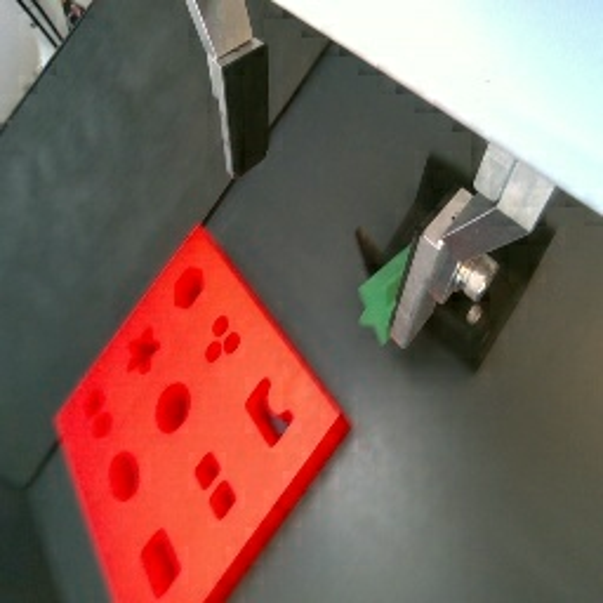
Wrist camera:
depth reading for the spot at pixel column 149, row 260:
18 inches
measured distance the spot at pixel column 149, row 260 to the spot at pixel column 288, row 286:
7 inches
straight-line distance the spot at pixel column 446, row 366 to the spot at pixel column 366, row 335:
3 inches
est. distance the spot at pixel column 123, row 375 to the spot at pixel column 62, row 566:
7 inches
